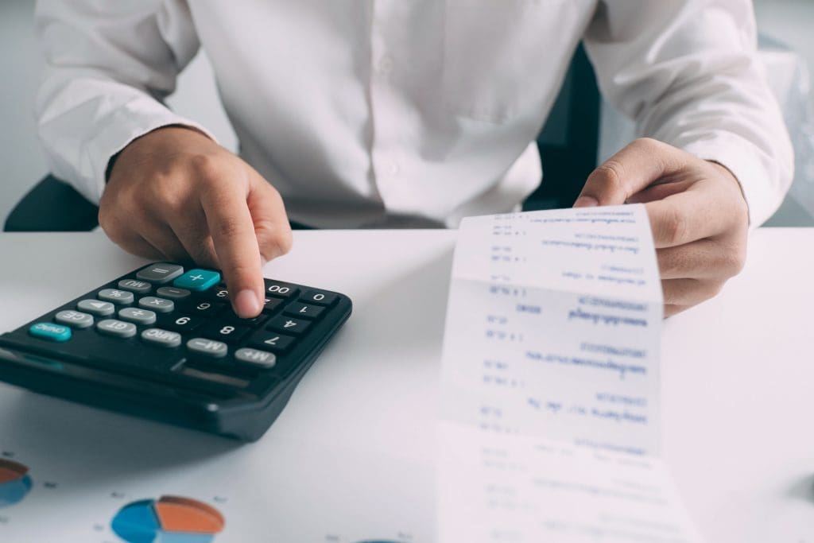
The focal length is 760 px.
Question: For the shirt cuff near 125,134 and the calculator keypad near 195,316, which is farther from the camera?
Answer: shirt cuff

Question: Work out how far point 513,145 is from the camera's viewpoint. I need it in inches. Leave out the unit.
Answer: 29.6

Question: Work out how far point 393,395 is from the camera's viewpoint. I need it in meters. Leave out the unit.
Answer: 0.381

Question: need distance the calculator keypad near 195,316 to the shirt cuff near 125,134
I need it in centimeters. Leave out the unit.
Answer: 22.3

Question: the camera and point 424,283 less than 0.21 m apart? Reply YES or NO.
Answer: NO

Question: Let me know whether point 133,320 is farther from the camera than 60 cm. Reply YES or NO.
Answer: NO

